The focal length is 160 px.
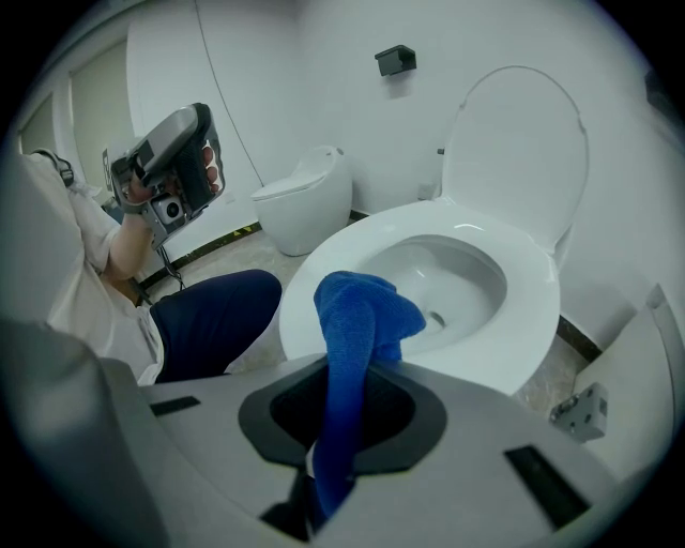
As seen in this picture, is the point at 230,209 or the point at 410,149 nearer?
the point at 410,149

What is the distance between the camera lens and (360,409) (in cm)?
8.1

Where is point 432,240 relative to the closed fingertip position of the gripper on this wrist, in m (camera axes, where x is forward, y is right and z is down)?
(0.230, 0.203, -0.131)

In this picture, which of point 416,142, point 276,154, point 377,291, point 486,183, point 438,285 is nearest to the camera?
point 377,291

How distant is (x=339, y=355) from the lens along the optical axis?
86 millimetres

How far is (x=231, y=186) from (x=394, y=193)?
1364 mm

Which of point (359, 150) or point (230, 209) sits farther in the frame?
point (230, 209)

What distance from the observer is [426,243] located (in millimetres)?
362

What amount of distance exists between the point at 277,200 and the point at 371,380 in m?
0.877

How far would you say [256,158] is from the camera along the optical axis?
1129mm

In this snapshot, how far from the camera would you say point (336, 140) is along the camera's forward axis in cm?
107.6

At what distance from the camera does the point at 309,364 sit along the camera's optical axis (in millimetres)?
85

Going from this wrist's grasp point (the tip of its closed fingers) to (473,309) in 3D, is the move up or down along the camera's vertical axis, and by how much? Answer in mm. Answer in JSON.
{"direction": "down", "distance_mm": 33}

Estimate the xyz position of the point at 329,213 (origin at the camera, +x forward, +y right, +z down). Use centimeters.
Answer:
(94.1, -10.7, -37.3)

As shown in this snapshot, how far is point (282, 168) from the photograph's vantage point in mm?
1288

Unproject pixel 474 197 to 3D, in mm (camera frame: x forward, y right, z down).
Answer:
(324, 326, -197)

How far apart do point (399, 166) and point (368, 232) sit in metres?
0.801

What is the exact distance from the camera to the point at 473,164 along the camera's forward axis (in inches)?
11.57

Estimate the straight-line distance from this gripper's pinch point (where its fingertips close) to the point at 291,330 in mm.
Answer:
59

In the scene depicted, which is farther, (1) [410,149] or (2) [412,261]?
(1) [410,149]

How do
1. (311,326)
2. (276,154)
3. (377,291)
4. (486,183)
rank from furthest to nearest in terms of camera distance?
(276,154), (486,183), (311,326), (377,291)

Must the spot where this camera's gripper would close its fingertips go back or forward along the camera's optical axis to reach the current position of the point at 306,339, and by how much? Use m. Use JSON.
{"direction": "forward", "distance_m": 0.031}

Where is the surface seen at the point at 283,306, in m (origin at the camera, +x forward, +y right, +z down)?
(0.162, -0.067, 0.034)

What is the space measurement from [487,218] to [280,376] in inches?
18.31

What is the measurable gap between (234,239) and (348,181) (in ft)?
3.895

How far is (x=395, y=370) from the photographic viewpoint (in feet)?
0.252

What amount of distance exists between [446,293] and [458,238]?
17.7cm
